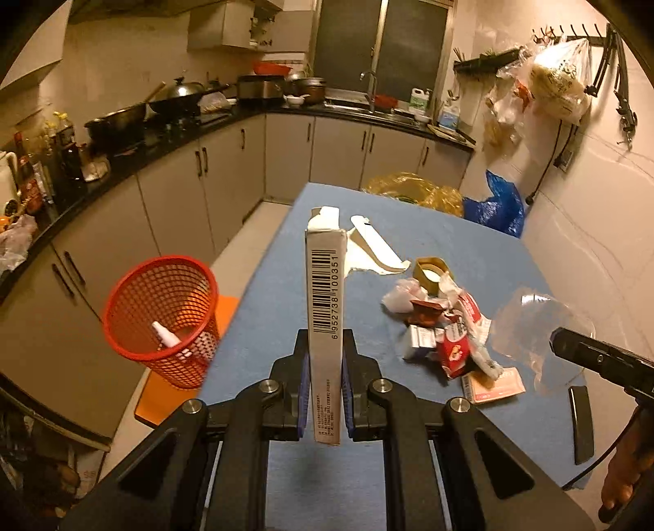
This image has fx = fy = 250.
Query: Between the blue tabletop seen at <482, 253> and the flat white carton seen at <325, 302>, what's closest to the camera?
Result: flat white carton
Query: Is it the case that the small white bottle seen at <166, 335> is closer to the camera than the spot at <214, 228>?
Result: yes
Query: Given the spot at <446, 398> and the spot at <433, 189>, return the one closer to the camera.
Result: spot at <446, 398>
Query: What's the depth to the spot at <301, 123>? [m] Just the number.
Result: 1.474
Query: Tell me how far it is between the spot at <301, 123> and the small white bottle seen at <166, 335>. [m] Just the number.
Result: 1.556
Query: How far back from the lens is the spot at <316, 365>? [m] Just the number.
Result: 0.102
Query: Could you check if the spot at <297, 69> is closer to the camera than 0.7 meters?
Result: no
